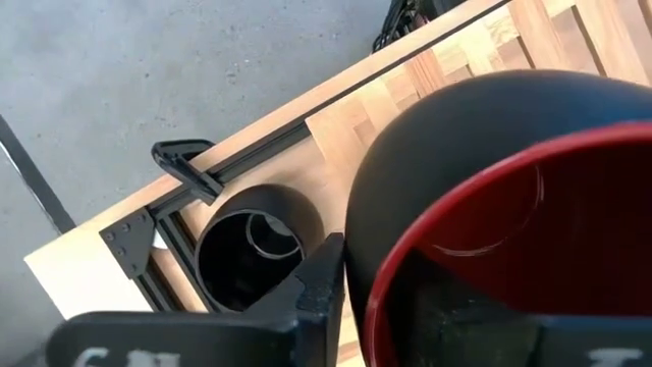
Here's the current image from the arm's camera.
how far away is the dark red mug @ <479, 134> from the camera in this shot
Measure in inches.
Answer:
2.9
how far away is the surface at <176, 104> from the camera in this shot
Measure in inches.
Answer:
45.3
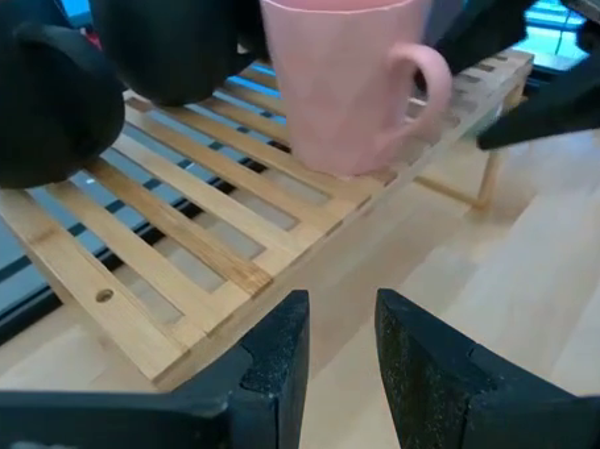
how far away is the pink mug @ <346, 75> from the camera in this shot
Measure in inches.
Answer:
8.3
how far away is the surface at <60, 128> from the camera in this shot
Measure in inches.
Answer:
9.5
